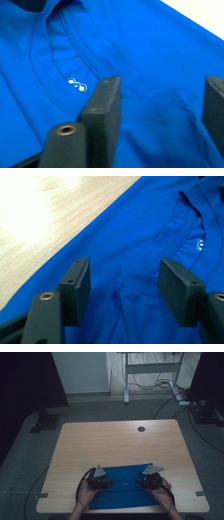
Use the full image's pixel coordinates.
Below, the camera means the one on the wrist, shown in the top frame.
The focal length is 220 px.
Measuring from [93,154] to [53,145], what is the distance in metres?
0.017

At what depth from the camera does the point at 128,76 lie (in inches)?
5.88

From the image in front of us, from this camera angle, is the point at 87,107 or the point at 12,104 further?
the point at 12,104

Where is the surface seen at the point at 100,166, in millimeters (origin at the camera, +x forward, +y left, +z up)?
(77, 4, -29)

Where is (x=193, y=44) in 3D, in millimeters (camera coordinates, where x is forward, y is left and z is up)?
(157, -63, 30)

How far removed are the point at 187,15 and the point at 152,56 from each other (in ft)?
0.191

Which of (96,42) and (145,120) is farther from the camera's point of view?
(96,42)

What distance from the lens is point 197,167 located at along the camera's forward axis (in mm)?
101

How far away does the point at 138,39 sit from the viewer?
0.552ft

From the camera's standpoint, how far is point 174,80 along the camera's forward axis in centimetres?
14.3

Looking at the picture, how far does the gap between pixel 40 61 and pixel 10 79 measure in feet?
0.074

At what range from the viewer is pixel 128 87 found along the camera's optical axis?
14.5 centimetres

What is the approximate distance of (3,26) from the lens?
0.604 feet

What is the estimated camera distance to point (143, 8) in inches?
7.45

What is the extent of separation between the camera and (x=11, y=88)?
15.2 centimetres

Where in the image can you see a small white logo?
(78, 83)

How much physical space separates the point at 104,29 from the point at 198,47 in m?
0.078

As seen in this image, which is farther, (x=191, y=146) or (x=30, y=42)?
(x=30, y=42)
